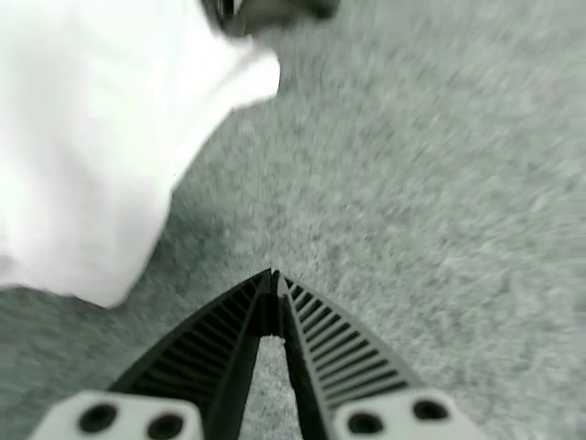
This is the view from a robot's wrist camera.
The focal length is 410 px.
### Is it the white shirt at pixel 82,138 or the spot at pixel 199,207 that's closer to the camera?
Pretty sure it's the white shirt at pixel 82,138.

### Find the distance between the spot at pixel 335,225 and the camera.
It's roughly 18.7cm from the lens.

### What's the range from the camera to the spot at pixel 445,291?
18.2cm.

### Between the spot at pixel 323,211 and the spot at pixel 110,207, what's closest to the camera?
The spot at pixel 110,207 is closer.

